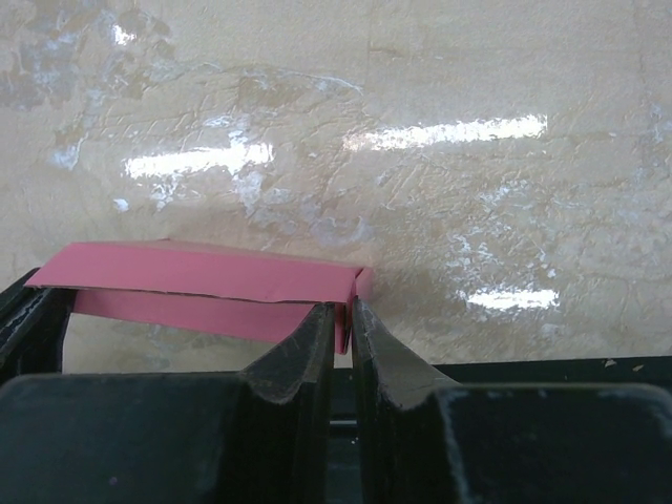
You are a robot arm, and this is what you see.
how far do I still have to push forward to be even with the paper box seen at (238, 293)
1.0 cm
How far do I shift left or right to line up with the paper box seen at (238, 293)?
left 3.9 cm
